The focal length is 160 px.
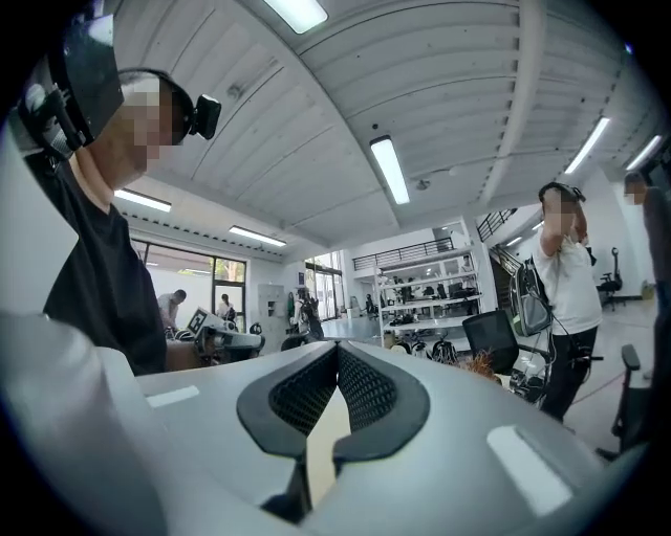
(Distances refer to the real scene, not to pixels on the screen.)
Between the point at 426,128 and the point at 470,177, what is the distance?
1426 millimetres

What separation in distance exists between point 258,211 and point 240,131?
4.871 ft

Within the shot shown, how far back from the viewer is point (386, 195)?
2.219 m

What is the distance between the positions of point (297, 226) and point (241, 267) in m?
2.359

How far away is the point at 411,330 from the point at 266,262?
443.3 centimetres

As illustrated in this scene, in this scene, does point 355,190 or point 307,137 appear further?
point 355,190

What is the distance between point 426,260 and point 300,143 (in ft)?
9.229

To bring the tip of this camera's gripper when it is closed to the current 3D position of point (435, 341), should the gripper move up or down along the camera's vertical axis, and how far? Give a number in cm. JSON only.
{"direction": "down", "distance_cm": 123.5}

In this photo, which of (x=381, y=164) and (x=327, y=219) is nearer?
(x=381, y=164)

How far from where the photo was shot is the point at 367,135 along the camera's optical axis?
1.404m

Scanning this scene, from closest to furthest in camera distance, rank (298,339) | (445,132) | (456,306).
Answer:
(298,339) < (445,132) < (456,306)

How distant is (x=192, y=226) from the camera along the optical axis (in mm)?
2638

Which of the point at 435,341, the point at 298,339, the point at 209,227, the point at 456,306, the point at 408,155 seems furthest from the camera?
the point at 456,306

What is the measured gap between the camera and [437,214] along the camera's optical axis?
3.038 meters

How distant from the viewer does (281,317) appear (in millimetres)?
4349

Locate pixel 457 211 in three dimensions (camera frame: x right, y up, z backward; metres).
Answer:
(2.579, 1.121, -2.807)

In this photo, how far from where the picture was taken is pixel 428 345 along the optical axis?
2210 millimetres

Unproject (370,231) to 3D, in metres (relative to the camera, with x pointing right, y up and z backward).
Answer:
(0.840, 0.805, -3.812)

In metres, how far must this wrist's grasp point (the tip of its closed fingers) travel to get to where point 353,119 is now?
1.846

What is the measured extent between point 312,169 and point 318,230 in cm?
188.3

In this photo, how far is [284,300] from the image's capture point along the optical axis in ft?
14.923

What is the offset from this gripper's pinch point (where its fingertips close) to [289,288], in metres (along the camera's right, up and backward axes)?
(-1.579, -0.764, -5.127)

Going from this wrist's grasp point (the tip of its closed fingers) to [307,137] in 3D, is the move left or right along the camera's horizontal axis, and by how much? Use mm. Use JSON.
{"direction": "left", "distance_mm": 293}

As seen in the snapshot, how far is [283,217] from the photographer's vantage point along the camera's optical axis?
2907mm

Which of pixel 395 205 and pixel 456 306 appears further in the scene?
pixel 456 306

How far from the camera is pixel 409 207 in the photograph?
2.926 metres

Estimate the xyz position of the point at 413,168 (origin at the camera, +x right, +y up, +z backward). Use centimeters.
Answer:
(107.2, 134.5, -188.1)
